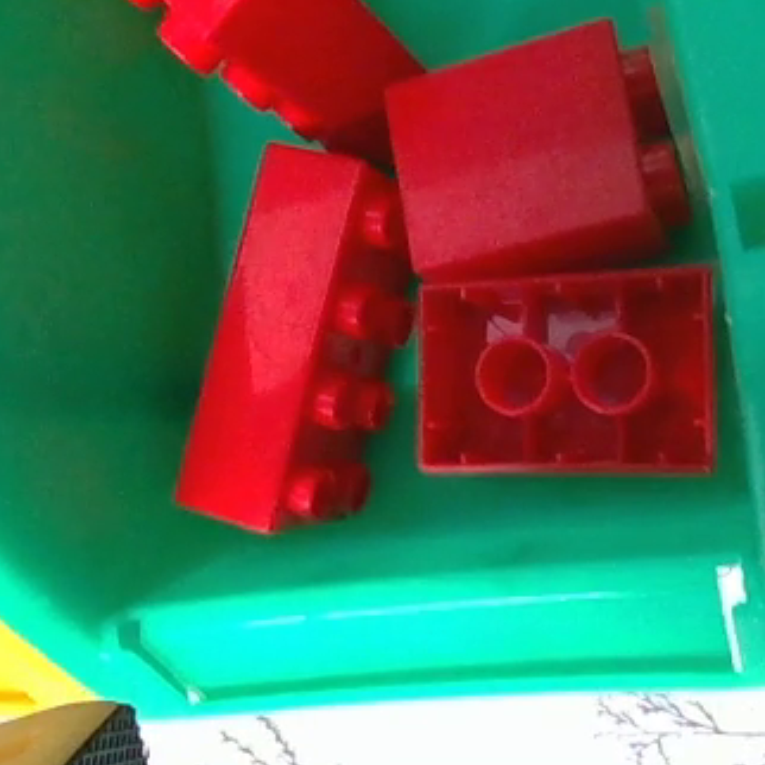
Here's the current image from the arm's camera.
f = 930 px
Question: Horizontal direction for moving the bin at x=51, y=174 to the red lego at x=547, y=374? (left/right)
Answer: right

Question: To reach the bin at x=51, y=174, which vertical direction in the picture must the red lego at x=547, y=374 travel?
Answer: up

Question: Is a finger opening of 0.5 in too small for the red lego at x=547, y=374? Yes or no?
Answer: yes

